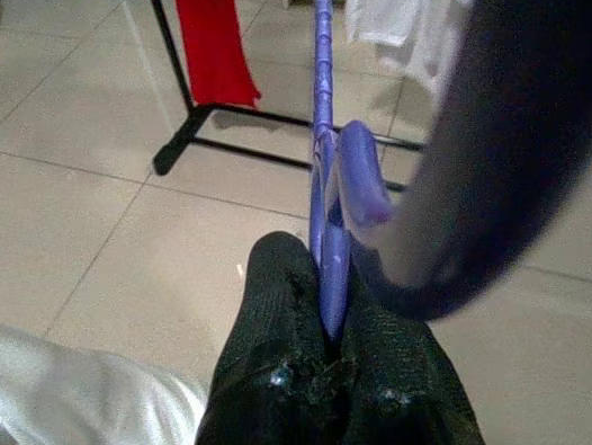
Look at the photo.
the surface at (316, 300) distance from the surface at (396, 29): 862 mm.
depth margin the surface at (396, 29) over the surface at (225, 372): 772 mm.
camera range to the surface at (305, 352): 63 mm.
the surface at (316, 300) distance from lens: 72 mm.
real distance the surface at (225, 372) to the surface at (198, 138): 1123 mm.
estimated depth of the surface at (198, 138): 1137 mm.
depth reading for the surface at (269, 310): 68 mm.
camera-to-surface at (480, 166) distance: 55 mm.
